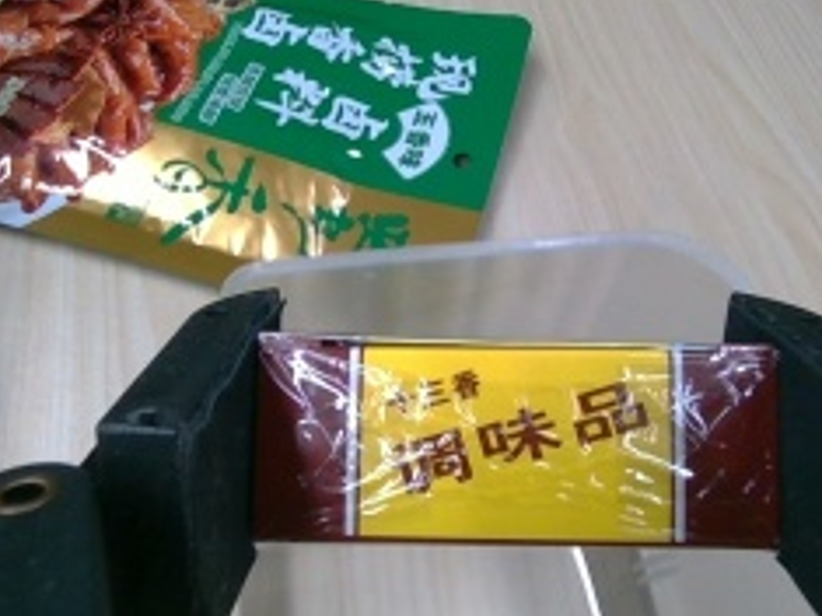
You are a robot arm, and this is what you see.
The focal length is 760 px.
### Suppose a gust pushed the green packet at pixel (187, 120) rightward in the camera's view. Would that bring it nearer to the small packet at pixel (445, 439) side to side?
yes

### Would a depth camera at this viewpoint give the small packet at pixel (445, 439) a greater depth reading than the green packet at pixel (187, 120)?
no

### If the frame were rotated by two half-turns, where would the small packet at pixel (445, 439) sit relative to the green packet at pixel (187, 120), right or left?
right

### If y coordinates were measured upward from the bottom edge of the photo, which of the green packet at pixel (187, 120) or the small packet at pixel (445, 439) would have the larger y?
the green packet

